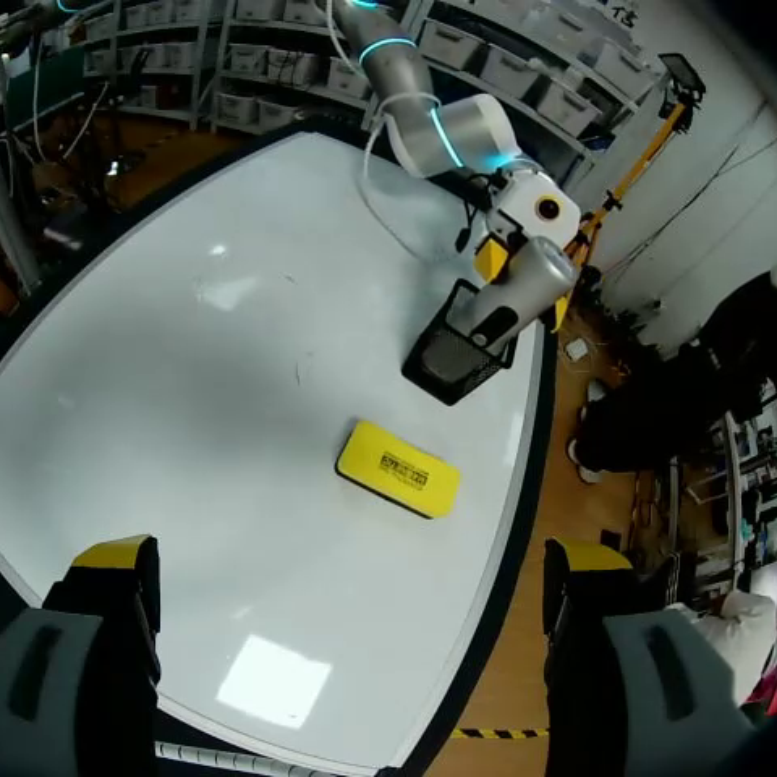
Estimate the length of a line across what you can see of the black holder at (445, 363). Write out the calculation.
Actual size ~ 7.5 cm
Opposite edges: (429, 324), (498, 370)
Size in pixels = sqrt((498 - 429)**2 + (370 - 324)**2) = 83 px
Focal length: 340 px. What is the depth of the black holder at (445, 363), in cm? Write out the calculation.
Distance from the camera = focal length * actual size / size in pixels = 340 * 7.5 / 83 = 30.7 cm
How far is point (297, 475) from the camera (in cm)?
29.0
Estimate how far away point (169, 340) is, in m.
0.308
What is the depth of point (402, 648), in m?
0.243
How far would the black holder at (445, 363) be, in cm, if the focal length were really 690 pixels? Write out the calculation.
Distance from the camera = focal length * actual size / size in pixels = 690 * 7.5 / 83 = 62.3 cm
